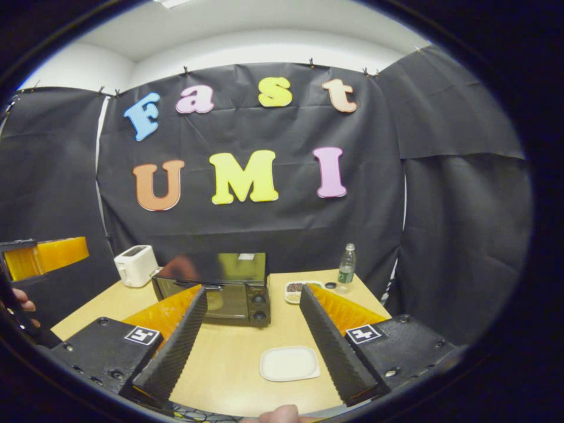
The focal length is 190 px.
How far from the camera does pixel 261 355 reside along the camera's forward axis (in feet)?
1.186

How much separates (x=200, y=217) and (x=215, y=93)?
899 mm

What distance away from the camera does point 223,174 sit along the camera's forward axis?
99.3 centimetres

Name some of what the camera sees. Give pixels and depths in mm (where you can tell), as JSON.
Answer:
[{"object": "oven", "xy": [220, 288], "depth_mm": 442}, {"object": "water bottle", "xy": [346, 264]}, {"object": "divided snack tray", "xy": [294, 288], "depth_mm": 687}, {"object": "white plate", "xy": [289, 363]}]

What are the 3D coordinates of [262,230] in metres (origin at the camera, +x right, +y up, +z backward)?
(-0.106, -0.115, -1.027)

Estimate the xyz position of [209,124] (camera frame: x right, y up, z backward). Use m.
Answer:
(-0.402, 0.587, -0.938)

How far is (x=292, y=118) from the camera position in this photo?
1.010 meters

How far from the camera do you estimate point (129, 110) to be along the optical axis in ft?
2.318

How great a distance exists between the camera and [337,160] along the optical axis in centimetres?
102.4

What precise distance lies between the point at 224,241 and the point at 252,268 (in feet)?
1.741

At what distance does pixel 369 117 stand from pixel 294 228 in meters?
0.949

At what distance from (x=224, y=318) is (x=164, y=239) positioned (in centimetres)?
68.0

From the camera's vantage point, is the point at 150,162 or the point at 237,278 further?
the point at 150,162

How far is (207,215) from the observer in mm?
990

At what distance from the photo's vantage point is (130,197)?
80.7 centimetres

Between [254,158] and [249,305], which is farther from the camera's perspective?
[254,158]

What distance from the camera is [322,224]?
103.1cm

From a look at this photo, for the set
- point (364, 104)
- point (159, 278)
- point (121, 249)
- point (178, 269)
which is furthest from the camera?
point (364, 104)
